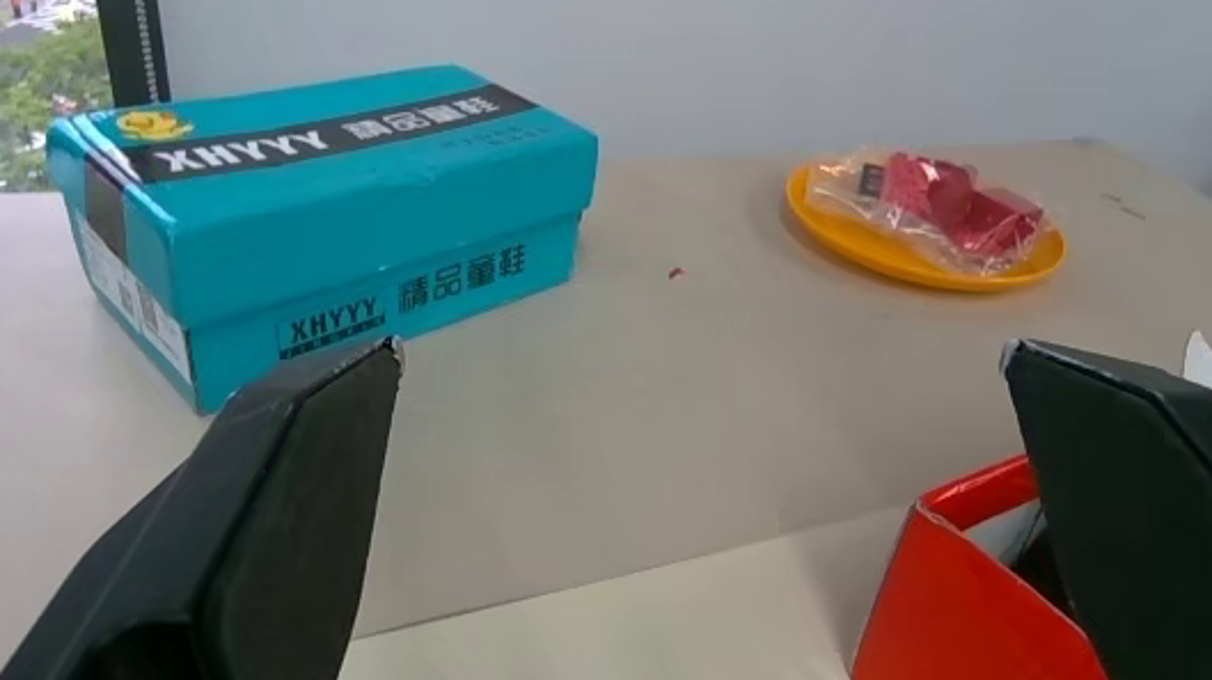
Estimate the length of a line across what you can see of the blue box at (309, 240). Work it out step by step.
True size ~ 24.3 cm
Endpoints: (88, 270), (587, 203)
Apparent size = sqrt((587 - 88)**2 + (270 - 203)**2) = 503 px
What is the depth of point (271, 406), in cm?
7.5
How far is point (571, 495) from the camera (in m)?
0.367
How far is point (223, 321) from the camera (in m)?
0.369
